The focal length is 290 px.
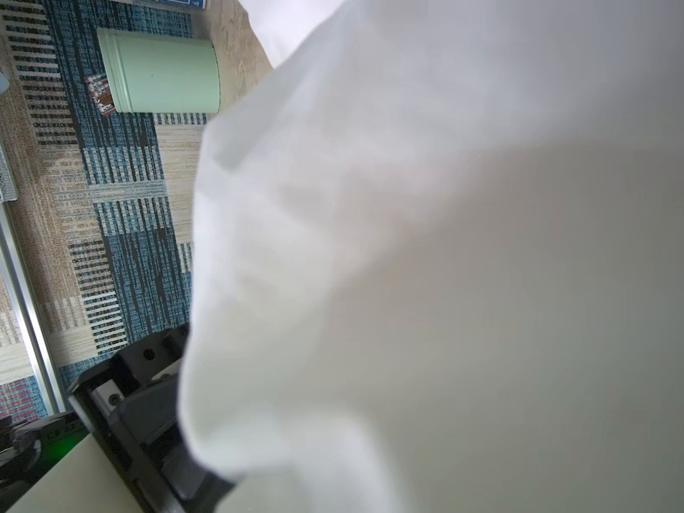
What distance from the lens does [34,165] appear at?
19.63 inches

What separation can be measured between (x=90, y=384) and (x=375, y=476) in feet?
0.449

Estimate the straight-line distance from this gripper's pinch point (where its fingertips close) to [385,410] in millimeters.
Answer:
51

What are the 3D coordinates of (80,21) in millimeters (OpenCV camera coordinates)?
(-498, -417, 497)

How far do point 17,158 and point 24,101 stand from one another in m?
0.100

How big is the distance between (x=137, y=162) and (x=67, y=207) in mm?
161

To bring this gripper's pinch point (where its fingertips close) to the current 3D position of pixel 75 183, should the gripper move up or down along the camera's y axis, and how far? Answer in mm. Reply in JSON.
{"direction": "up", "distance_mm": 189}

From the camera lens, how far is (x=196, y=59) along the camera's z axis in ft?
1.431

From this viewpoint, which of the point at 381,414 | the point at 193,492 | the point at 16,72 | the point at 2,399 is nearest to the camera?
the point at 381,414

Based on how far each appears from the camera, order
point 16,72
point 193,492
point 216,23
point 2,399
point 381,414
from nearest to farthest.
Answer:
point 381,414 < point 193,492 < point 216,23 < point 16,72 < point 2,399

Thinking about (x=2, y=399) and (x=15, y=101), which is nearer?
(x=15, y=101)

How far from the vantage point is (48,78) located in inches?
19.20

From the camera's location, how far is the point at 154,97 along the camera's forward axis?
42.6 centimetres

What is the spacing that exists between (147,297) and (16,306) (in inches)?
8.79

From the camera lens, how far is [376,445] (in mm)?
73

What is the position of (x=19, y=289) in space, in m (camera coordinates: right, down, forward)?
(-0.634, 0.060, 0.505)

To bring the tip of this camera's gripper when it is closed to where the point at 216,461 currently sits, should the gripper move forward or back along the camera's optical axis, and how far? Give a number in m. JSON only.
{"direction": "back", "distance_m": 0.036}

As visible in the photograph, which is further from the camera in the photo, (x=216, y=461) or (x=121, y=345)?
(x=121, y=345)

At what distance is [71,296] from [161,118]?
412 millimetres

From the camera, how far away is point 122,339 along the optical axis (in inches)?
25.28

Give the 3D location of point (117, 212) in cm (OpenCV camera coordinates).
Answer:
(-49.7, -9.1, 58.9)

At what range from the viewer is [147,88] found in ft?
1.360

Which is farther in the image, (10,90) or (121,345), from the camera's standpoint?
(121,345)

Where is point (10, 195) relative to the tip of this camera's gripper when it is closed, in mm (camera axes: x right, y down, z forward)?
(-582, -152, 361)

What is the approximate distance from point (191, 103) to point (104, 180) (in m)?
0.285

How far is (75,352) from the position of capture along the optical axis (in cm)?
59.3

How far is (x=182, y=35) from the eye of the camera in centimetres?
59.3
